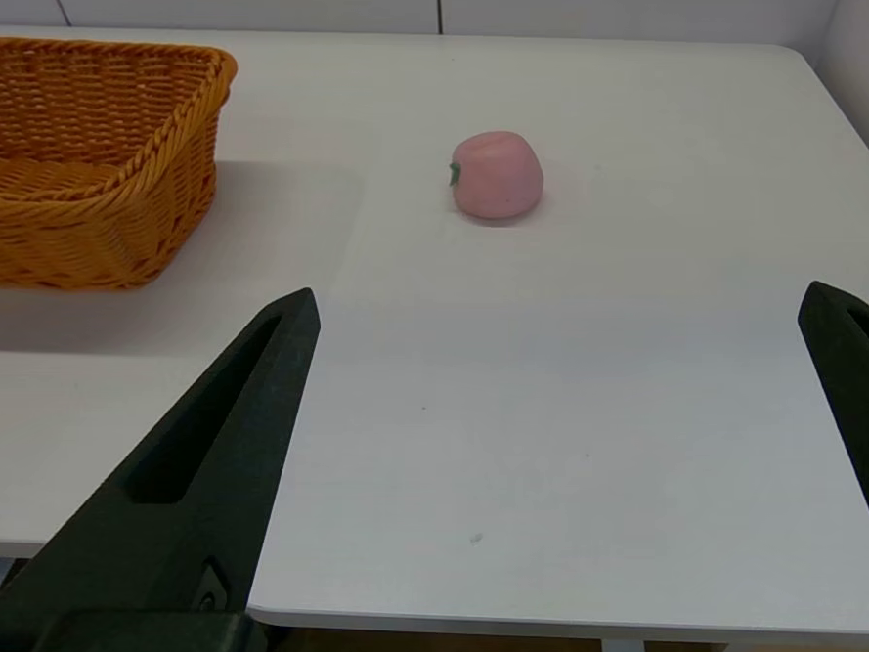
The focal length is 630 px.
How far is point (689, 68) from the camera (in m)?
0.60
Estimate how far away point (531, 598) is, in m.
0.24
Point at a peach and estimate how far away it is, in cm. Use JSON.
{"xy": [498, 175], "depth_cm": 40.0}
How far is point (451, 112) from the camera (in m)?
0.53
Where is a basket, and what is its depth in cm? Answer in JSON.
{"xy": [40, 152], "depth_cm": 45.4}
